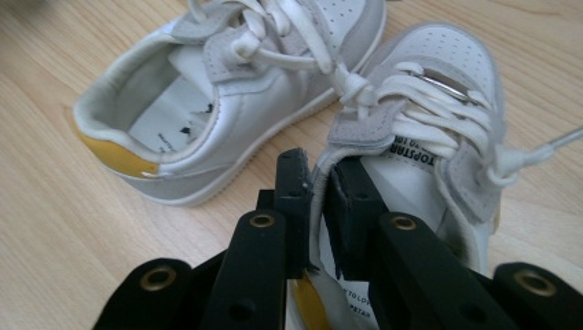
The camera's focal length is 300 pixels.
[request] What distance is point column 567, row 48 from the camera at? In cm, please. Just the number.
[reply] 16.4
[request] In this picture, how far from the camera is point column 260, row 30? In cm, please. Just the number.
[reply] 10.9
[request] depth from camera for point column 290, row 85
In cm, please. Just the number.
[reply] 12.5
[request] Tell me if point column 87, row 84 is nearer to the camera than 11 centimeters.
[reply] No
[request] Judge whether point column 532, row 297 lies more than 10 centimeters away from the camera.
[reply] No
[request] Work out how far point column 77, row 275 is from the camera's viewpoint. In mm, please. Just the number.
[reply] 164
